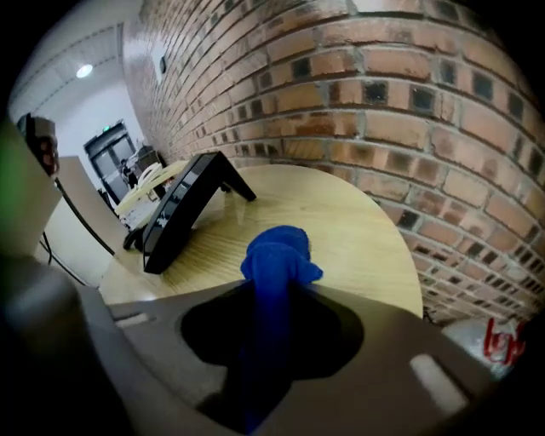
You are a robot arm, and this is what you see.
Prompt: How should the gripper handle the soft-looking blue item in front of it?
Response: Close the jaws gently around its bunched middle and lift it slowly.

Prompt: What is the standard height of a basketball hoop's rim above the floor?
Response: Ten feet, or about 3.05 metres.

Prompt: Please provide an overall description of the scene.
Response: A wide-angle view from a gripper shows a pale, rounded tabletop holding a blue item and an angular black object. A brick wall curves along one side because of the lens. In the background are a white wall, a dark-framed door and a ceiling light.

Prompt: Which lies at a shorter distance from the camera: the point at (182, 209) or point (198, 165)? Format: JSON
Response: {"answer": "point at (182, 209)"}

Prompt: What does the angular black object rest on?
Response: The pale wooden tabletop.

